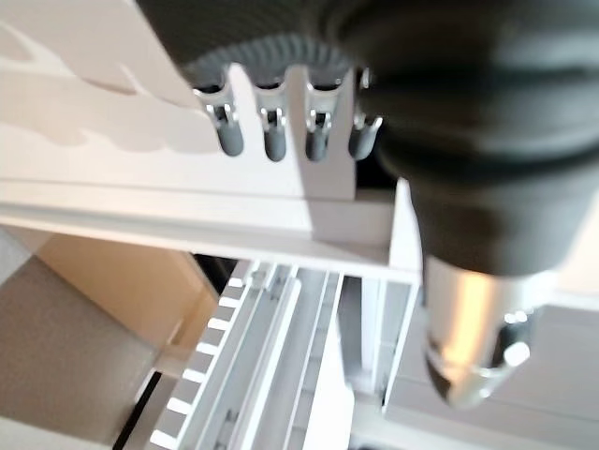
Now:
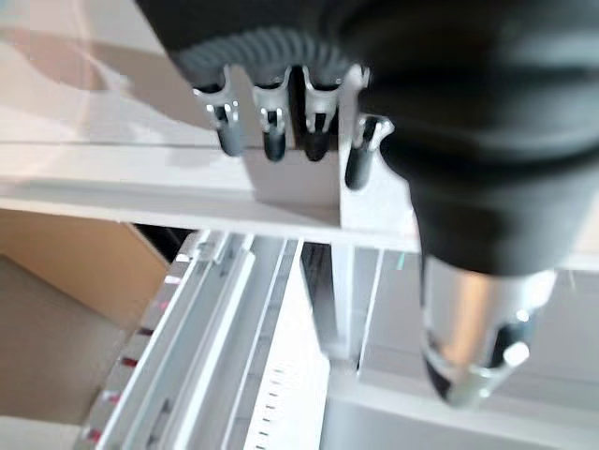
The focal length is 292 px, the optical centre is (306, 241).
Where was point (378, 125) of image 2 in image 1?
hidden
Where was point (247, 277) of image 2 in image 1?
[295, 302]
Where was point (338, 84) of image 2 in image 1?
on the gripper
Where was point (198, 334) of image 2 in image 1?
[256, 351]
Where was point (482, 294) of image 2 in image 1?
on the gripper
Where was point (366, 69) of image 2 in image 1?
on the gripper
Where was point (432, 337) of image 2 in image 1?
on the gripper
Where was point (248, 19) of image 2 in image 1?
on the gripper
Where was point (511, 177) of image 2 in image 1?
on the gripper
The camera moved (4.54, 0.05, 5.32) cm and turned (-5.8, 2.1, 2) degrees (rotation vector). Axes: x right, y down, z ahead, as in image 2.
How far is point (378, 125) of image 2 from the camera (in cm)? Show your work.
Same point in image 1: hidden, so can't triangulate
Depth: about 12.6 cm
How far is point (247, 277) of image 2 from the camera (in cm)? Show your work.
Same point in image 1: (295, 302)
Lens distortion: small
With the camera's turn undone = (295, 302) rotated by (5.8, -2.1, -2) degrees = (286, 272)
Disparity in x = 286 - 247 = 39 px
Pixels from centre = 286 - 306 = -20 px
Depth = (focal length * move right - pixels from centre * move ahead) / disparity = (292 * 4.54 - (-20) * 5.32) / 39 = (1325.68 - (-106.4)) / 39 = 1432.08 / 39 = 36.7 cm
